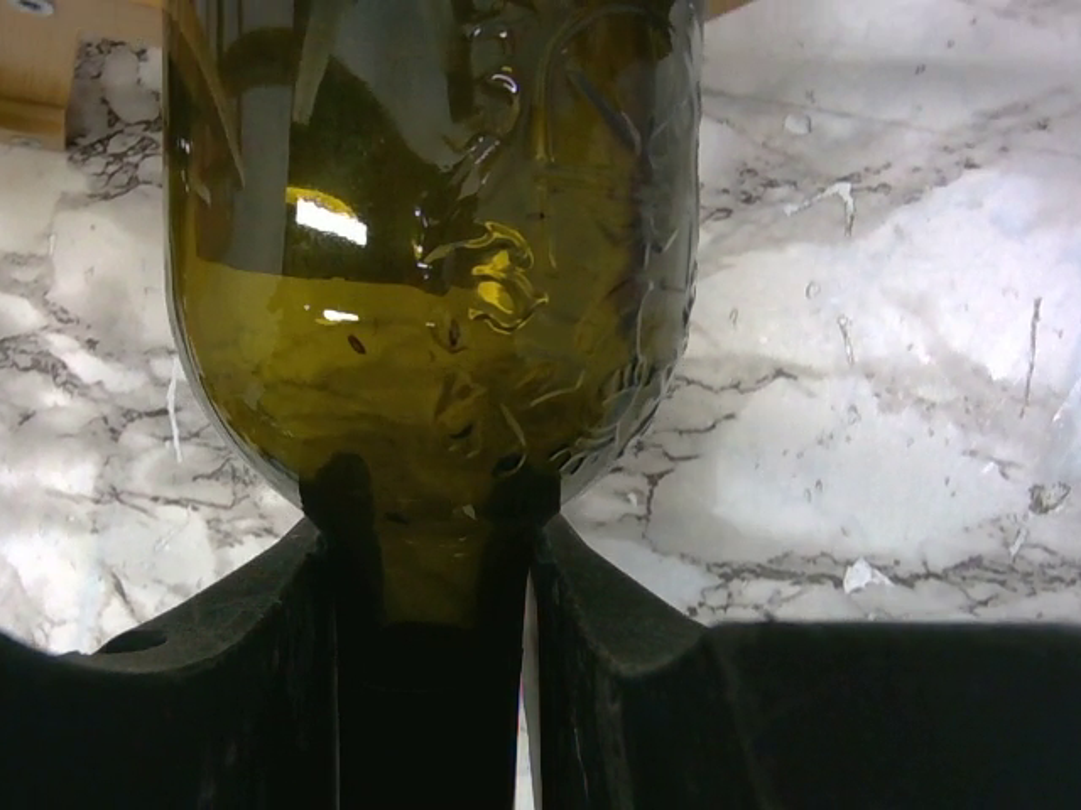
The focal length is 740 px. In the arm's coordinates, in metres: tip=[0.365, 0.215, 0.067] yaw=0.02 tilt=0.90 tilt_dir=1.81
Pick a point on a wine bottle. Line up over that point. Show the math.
Wine bottle: at (433, 186)
Going straight down, the gripper lands at: (500, 480)
Error right in the image ≈ 0.019 m, after correcting for the viewing angle (in raw pixels, the point is left of the landing spot)
Error up in the image ≈ 0.046 m
Image right, in the arm's axes = (cos(yaw), sin(yaw)) = (cos(0.02), sin(0.02)) = (1.000, 0.020)
Image up, in the arm's axes = (-sin(yaw), cos(yaw)) = (-0.020, 1.000)
Move = error right * image right + error up * image up = 0.019 * (1.000, 0.020) + 0.046 * (-0.020, 1.000) = (0.018, 0.046) m
Target = tip + move = (0.365, 0.215) + (0.018, 0.046) = (0.383, 0.261) m
Distance to move = sqrt(0.018^2 + 0.046^2) = 0.049 m
Lined up already (within 0.02 m)? 0.049 >= 0.02, so no
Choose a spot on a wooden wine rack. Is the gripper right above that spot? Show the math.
Wooden wine rack: at (16, 108)
Going straight down, the gripper lands at: (500, 480)
Error right in the image ≈ -0.128 m
Error up in the image ≈ 0.103 m
Image right, in the arm's axes = (cos(yaw), sin(yaw)) = (cos(0.02), sin(0.02)) = (1.000, 0.020)
Image up, in the arm's axes = (-sin(yaw), cos(yaw)) = (-0.020, 1.000)
Move = error right * image right + error up * image up = -0.128 * (1.000, 0.020) + 0.103 * (-0.020, 1.000) = (-0.130, 0.100) m
Target = tip + move = (0.365, 0.215) + (-0.130, 0.100) = (0.235, 0.315) m
Distance to move = sqrt((-0.130)^2 + 0.100^2) = 0.164 m
Lined up (within 0.02 m)? 0.164 >= 0.02, so no
